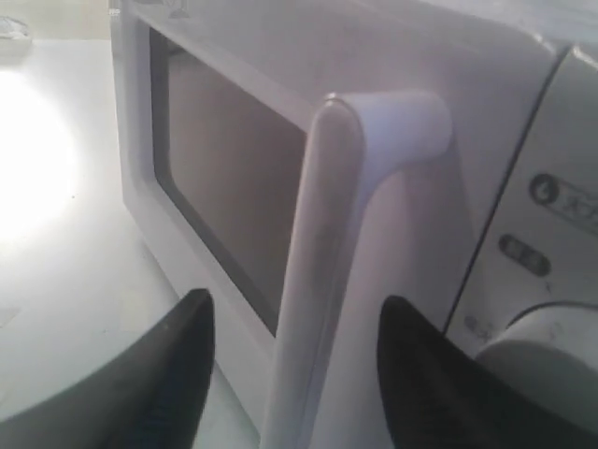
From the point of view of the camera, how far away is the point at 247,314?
24.8 centimetres

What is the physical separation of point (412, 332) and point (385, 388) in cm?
2.3

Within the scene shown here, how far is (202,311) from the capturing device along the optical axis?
10.3 cm

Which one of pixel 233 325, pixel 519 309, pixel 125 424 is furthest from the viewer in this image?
pixel 233 325

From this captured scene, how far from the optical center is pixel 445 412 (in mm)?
75

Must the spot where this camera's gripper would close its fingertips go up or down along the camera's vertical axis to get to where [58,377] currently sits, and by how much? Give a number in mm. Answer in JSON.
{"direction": "down", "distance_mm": 73}

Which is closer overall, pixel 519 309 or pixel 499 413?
pixel 499 413

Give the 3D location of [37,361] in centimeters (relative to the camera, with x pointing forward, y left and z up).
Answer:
(29.0, 16.2, -9.8)

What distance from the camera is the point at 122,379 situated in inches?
2.95

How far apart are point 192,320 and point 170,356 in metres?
0.014

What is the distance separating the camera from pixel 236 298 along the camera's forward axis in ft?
0.846

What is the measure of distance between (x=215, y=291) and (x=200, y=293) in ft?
0.543

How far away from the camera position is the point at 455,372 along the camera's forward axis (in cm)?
8.2

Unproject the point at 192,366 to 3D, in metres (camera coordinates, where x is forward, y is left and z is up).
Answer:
(0.097, 0.022, -0.034)

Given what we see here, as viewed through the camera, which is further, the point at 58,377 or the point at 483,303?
the point at 58,377

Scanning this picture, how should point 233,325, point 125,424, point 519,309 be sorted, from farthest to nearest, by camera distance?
1. point 233,325
2. point 519,309
3. point 125,424

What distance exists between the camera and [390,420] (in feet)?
0.351

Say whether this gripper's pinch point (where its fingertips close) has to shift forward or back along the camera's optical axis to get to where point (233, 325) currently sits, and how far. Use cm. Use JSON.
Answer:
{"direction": "forward", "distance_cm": 13.4}

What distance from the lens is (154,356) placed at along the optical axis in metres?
0.083

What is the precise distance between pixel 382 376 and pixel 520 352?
3.6cm

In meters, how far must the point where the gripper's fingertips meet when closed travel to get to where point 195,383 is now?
0.030

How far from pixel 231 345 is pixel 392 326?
175mm

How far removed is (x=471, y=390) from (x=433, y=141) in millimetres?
51

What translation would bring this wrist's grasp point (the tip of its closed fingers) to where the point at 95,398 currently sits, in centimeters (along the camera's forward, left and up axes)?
(-5.1, 2.9, 0.3)

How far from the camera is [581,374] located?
3.14 inches

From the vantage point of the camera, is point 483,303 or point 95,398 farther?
point 483,303

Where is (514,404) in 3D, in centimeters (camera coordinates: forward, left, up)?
(7.3, -3.4, -3.1)
